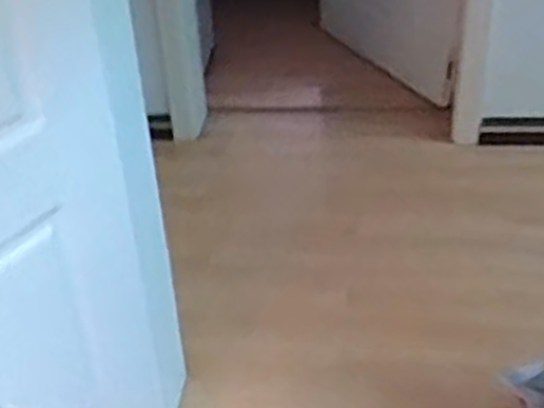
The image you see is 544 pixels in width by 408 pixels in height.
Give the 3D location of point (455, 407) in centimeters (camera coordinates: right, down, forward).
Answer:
(39.6, 44.1, 182.2)

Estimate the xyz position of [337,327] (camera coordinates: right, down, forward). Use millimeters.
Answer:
(163, 309, 2100)

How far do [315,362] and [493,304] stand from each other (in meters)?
0.463

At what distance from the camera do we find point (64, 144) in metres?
1.207

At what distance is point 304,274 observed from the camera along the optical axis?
7.408ft

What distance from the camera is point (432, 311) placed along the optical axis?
2141mm

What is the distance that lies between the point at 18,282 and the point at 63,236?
0.097 m

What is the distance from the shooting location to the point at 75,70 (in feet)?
3.888

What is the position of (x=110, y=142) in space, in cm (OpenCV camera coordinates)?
(-24.7, -9.2, 127.8)

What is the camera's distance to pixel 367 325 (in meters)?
2.108

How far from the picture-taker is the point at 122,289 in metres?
1.396

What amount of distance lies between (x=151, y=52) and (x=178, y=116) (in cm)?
28.5

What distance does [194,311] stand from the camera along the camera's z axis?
2.139 meters

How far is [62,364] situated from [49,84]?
439 millimetres

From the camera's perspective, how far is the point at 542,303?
2.022 m

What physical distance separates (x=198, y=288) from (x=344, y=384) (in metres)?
0.473

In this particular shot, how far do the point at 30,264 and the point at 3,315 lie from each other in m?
0.085

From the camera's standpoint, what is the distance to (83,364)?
1323 mm
